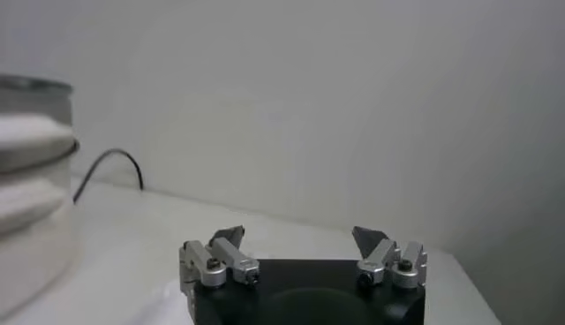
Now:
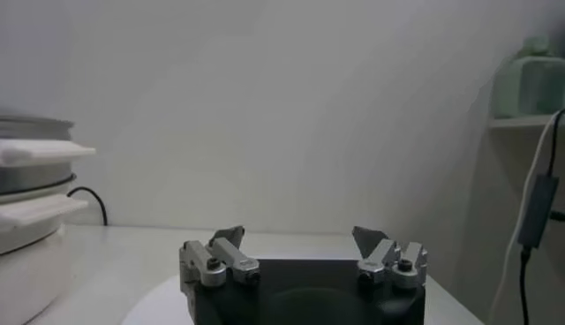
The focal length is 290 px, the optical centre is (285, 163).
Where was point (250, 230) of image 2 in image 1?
[286, 217]
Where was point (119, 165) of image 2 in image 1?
[154, 130]
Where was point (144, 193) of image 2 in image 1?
[177, 162]
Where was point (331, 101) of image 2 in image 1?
[405, 70]
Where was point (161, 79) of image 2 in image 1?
[198, 33]
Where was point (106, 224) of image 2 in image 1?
[142, 189]
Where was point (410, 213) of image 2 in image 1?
[494, 228]
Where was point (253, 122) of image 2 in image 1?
[300, 92]
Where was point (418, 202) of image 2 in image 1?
[507, 216]
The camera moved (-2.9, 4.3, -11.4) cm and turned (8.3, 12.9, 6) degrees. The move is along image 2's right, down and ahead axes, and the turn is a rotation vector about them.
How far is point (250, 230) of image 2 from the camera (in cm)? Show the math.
Match in image 1: (286, 217)
Lens distortion: small
Corrected for the turn = (286, 217) rotated by (-8.3, -12.9, -6) degrees = (227, 267)
Parallax in y = 267 - 230 = 37 px
Pixels from centre = 267 - 163 = 104 px
Depth = (focal length * move down - pixels from centre * move ahead) / parallax = (290 * 4.3 - 104 * (-11.4)) / 37 = (1247 - (-1185.6)) / 37 = 2432.6 / 37 = 65.7 cm
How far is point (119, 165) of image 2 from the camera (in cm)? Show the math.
Match in image 1: (154, 130)
Lens distortion: small
Corrected for the turn = (154, 130) rotated by (-8.3, -12.9, -6) degrees = (64, 190)
Parallax in x = 64 - 119 = -55 px
Pixels from centre = 64 - 285 = -221 px
Depth = (focal length * move right - pixels from centre * move ahead) / parallax = (290 * (-2.9) - (-221) * (-11.4)) / (-55) = (-841 - 2519.4) / (-55) = -3360.4 / (-55) = 61.1 cm
